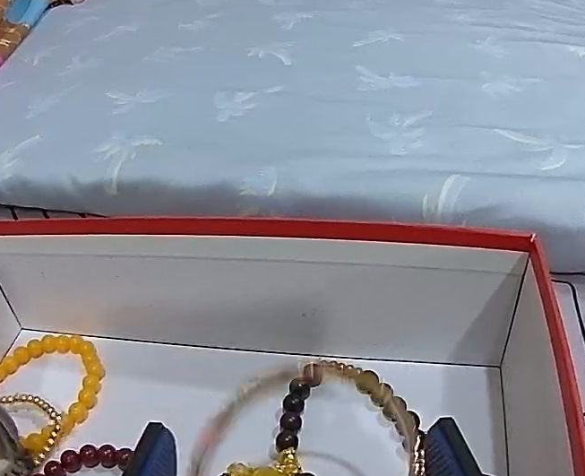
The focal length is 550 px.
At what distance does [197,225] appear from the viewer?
19.7 cm

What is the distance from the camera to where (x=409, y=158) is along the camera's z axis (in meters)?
0.278

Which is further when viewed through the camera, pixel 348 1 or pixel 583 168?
pixel 348 1

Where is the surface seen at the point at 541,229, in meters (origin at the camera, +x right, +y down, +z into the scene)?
(0.112, -0.006, 0.235)

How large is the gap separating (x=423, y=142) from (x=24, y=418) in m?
0.238

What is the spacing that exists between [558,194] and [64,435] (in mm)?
242

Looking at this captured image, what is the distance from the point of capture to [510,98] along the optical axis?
334mm

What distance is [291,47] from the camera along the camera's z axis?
0.426 m

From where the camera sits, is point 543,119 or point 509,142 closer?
point 509,142

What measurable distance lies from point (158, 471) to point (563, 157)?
25.6 cm

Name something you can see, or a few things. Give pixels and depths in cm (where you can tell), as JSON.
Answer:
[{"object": "red-edged white box", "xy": [261, 231], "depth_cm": 19.3}, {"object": "yellow bead bracelet", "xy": [69, 375]}, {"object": "red bead bracelet", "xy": [81, 460]}, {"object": "dark purple bead bracelet", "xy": [325, 466]}, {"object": "pale blue quilt", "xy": [477, 73], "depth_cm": 36.9}]

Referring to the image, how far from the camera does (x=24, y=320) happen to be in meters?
0.243

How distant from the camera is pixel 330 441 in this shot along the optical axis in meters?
0.188

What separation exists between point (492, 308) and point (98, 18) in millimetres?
582

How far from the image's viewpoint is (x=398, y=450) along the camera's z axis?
18.2 cm

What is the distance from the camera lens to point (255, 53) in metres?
0.423

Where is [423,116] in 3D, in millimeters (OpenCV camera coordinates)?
(76, -73, 317)

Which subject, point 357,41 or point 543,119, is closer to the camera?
point 543,119
